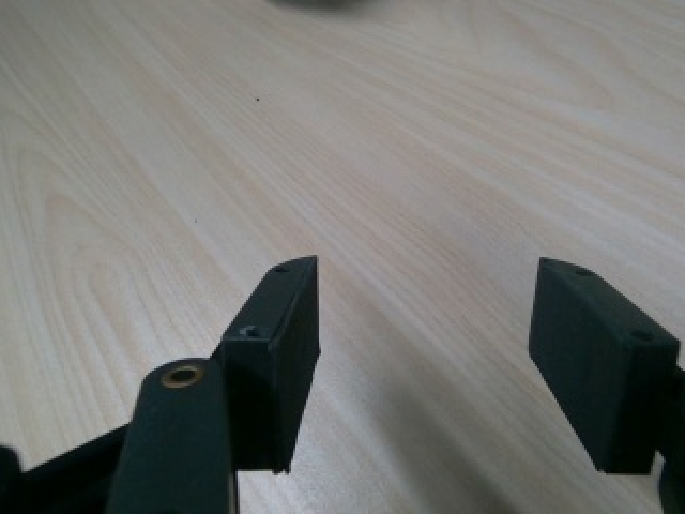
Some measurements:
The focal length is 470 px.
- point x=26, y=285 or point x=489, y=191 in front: Point x=489, y=191
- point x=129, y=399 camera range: 0.144 m
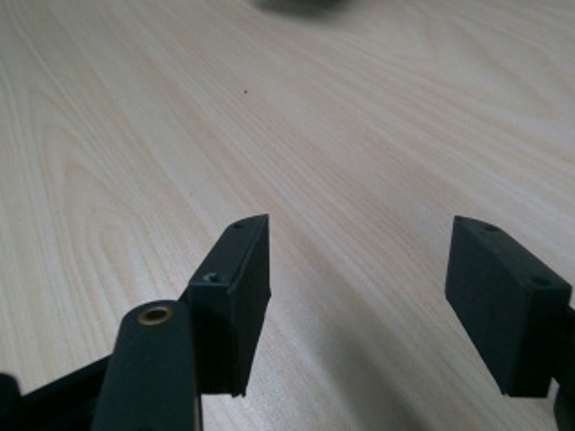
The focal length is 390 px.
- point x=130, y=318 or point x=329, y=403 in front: Point x=130, y=318
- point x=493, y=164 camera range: 0.139 m
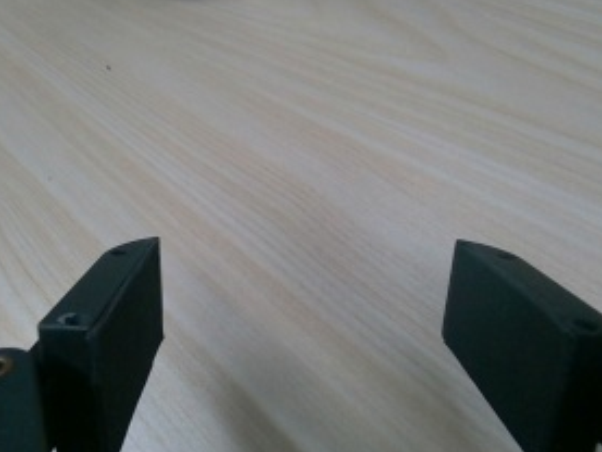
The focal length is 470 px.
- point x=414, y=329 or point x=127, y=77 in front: Point x=414, y=329
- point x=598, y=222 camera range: 0.131 m
